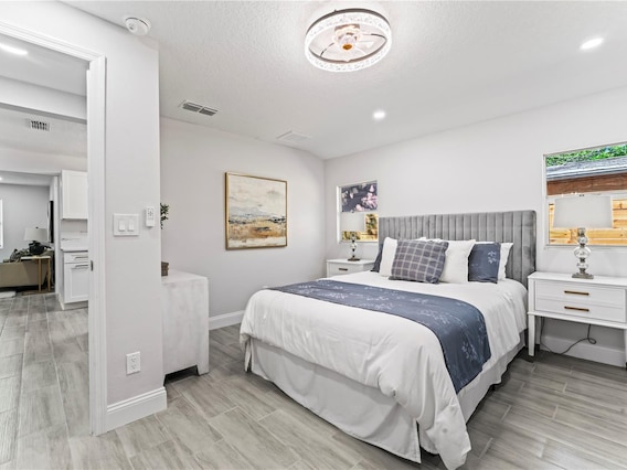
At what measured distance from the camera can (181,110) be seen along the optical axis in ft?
10.4

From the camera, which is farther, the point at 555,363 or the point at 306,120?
the point at 306,120

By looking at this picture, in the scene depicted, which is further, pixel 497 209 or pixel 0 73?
pixel 497 209

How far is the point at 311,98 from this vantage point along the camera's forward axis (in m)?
2.94

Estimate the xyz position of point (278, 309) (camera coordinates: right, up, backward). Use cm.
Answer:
(-27, -56, -221)

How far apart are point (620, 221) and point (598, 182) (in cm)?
41

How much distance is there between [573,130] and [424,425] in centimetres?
317

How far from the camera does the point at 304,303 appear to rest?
2.11 meters

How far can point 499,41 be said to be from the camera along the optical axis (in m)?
2.06

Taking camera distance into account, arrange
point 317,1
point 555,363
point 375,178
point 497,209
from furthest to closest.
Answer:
point 375,178
point 497,209
point 555,363
point 317,1

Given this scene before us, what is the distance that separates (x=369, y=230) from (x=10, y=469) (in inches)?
167

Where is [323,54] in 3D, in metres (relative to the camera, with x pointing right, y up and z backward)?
(0.07, 1.24, -2.02)

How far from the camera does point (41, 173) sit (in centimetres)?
501

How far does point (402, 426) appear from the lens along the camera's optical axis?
5.08 feet

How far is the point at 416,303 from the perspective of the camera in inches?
79.1

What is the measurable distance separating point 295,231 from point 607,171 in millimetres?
3700

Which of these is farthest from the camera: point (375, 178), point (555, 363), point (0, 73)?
point (375, 178)

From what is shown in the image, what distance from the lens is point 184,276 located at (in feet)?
8.59

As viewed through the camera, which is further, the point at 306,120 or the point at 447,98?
the point at 306,120

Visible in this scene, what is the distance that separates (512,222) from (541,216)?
25cm

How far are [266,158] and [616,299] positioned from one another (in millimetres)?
4043

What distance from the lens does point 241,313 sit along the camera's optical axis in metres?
4.04

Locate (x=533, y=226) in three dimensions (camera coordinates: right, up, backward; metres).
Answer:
(2.30, 0.09, -3.09)
